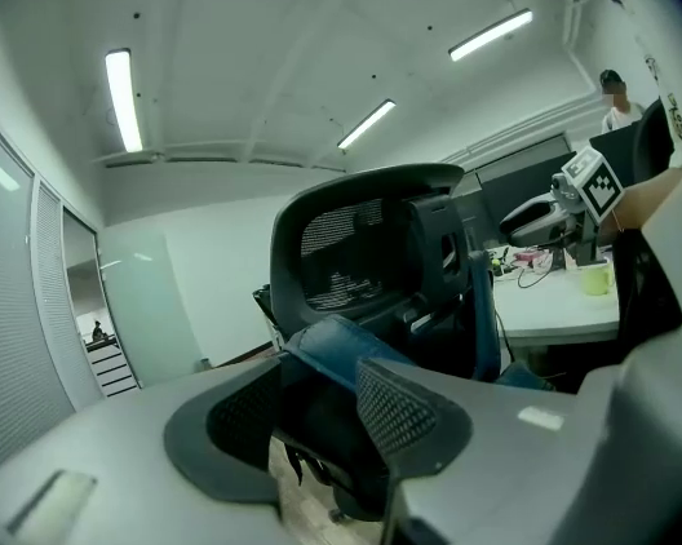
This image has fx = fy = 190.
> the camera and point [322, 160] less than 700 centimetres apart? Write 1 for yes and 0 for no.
1
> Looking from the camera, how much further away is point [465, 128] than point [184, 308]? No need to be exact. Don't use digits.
Thirty-six centimetres
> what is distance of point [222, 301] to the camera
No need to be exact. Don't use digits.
Two hundred forty-five centimetres
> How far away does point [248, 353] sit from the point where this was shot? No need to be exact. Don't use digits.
Two hundred fifty-six centimetres
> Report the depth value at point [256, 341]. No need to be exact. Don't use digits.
Two hundred seventy centimetres
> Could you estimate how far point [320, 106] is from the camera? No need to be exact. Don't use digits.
Two hundred thirty-eight centimetres
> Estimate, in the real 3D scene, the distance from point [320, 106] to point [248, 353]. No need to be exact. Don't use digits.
Three hundred eighty-seven centimetres
